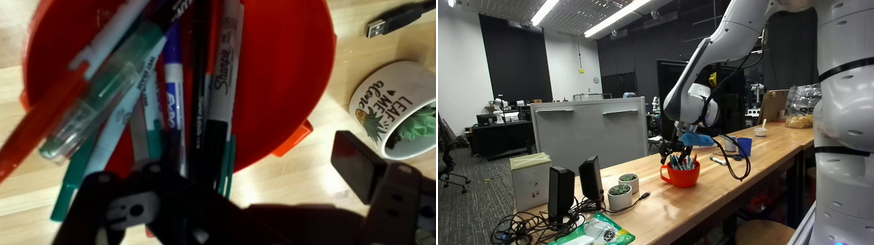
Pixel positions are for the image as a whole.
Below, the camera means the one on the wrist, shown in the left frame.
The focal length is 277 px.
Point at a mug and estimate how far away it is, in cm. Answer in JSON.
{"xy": [286, 67], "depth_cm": 16.2}
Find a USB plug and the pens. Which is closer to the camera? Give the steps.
USB plug: pixel (389, 22), depth ≈ 21.5 cm
Pens: pixel (176, 105), depth ≈ 14.9 cm
Comparison: 14.9 < 21.5
Closer to the camera: pens
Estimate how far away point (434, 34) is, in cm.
24.4
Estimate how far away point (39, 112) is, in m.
0.111
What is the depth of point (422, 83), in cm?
22.8
